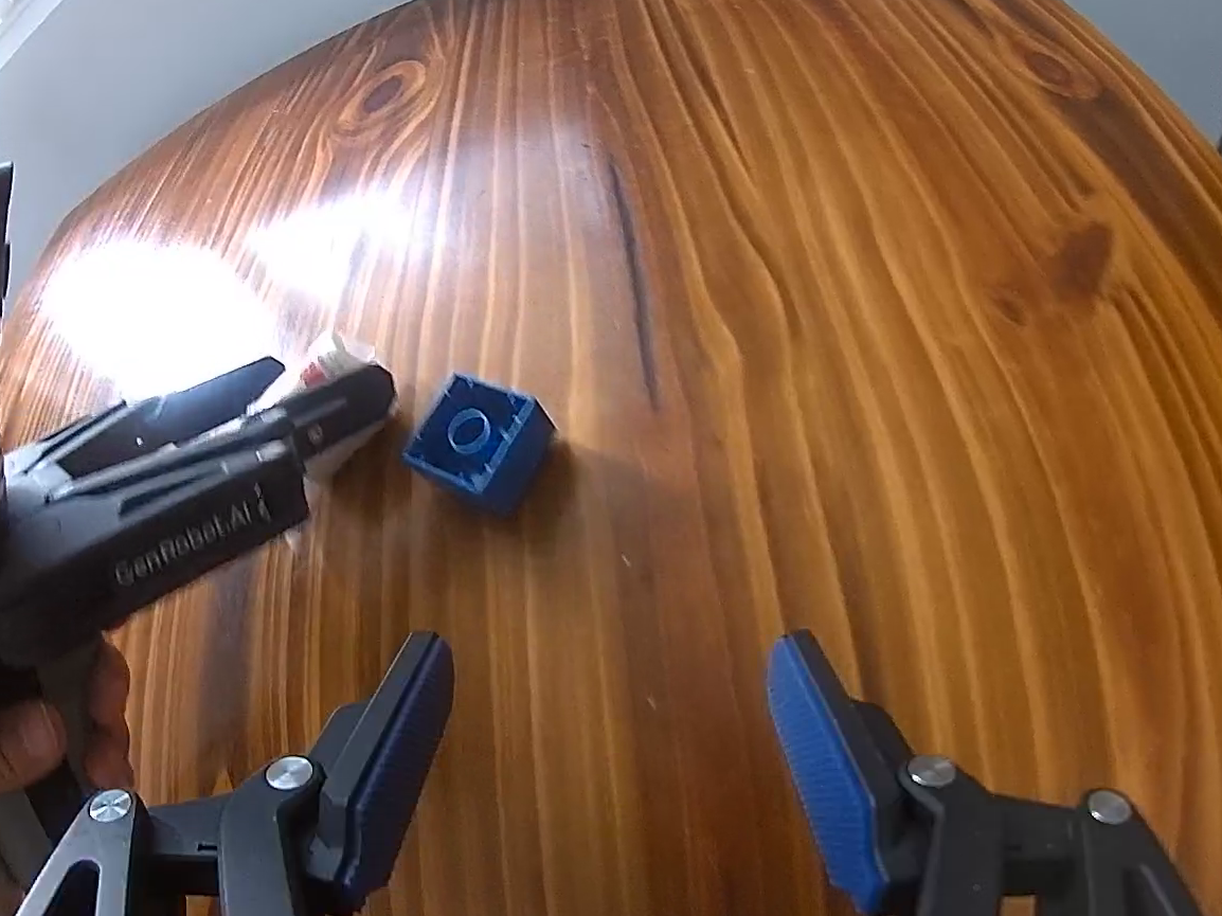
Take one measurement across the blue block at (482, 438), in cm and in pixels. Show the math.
Physical span: about 3.6 cm
Edges: (431, 409), (537, 469)
Span in the image = sqrt((537 - 431)^2 + (469 - 409)^2) = 122 px
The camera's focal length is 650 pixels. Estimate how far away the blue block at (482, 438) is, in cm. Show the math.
Distance from the camera = focal length * physical span / span in the image = 650 * 3.6 / 122 = 19.2 cm
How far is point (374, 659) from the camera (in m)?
0.182
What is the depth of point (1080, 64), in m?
0.217
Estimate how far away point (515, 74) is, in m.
0.309
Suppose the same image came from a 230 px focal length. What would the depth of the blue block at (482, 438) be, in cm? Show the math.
Distance from the camera = focal length * physical span / span in the image = 230 * 3.6 / 122 = 6.8 cm
